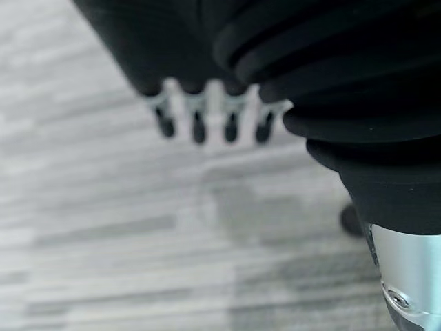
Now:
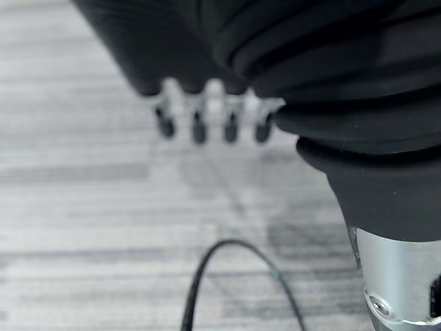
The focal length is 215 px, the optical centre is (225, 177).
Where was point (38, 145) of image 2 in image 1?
[93, 211]
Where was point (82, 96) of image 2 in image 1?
[124, 170]
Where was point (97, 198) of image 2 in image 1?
[137, 248]
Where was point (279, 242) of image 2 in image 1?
[288, 274]
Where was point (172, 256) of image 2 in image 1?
[198, 294]
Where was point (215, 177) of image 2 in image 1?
[228, 221]
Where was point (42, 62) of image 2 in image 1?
[95, 148]
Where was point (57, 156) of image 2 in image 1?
[107, 218]
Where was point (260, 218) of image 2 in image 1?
[270, 254]
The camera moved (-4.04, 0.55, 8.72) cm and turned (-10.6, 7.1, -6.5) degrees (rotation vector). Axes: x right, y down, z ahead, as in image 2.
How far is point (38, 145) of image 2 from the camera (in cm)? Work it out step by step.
Match in image 1: (93, 211)
Lens distortion: small
Corrected for the turn = (93, 211) rotated by (10.6, -7.1, 6.5) degrees = (53, 154)
Shift in x = 53 - 38 = 15 px
Pixels from centre = 53 - 225 = -172 px
Depth = (focal length * move right - pixels from centre * move ahead) / shift = (215 * (-4.04) - (-172) * 8.72) / 15 = (-868.6 - (-1499.84)) / 15 = 631.24 / 15 = 42.1 cm
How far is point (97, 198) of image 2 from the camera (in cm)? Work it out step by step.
Match in image 1: (137, 248)
Lens distortion: small
Corrected for the turn = (137, 248) rotated by (10.6, -7.1, 6.5) degrees = (103, 197)
Shift in x = 103 - 97 = 6 px, too small to triangulate
Depth ~ 39.4 cm
